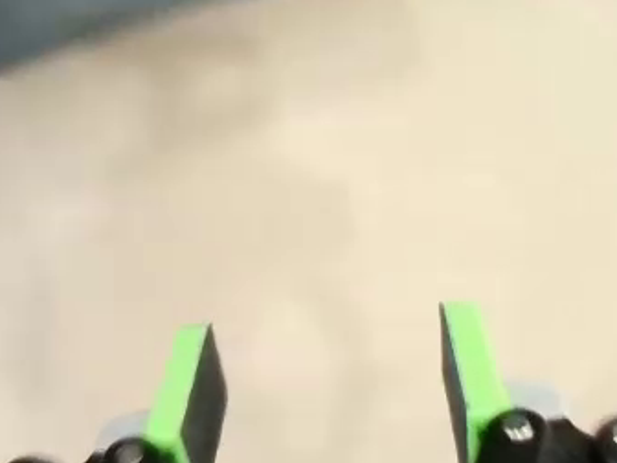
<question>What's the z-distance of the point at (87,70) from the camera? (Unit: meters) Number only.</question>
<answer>0.328</answer>
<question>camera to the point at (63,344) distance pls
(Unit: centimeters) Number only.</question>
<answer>35.1</answer>
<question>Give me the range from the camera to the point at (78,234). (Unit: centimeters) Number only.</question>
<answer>34.2</answer>
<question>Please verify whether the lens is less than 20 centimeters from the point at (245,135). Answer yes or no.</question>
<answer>No.</answer>
